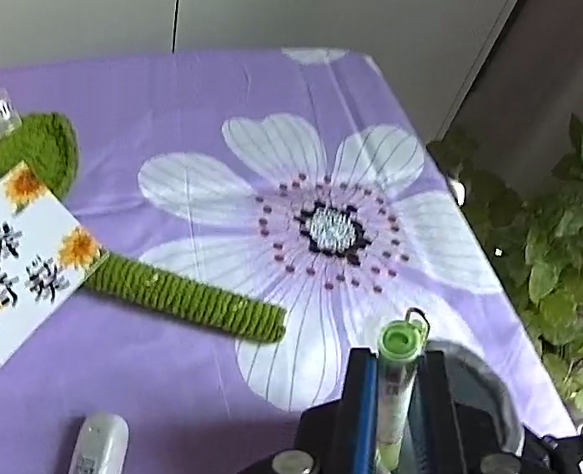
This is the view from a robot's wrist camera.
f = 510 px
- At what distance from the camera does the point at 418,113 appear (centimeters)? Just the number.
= 91.1
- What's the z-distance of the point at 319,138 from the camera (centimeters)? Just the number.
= 40.0
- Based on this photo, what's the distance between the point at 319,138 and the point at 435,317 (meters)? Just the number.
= 0.168
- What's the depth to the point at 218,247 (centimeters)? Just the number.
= 32.5
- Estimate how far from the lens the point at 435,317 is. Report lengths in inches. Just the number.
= 12.6
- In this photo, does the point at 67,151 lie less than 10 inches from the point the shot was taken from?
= no
